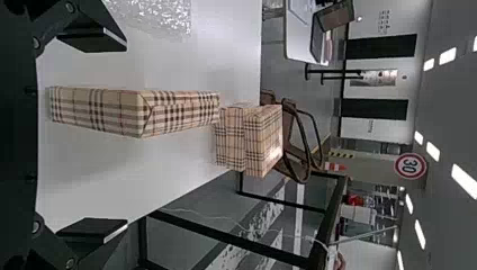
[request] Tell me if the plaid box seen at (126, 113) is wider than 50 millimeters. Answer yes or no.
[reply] no
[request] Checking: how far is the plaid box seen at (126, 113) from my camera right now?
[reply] ~15.8 centimeters
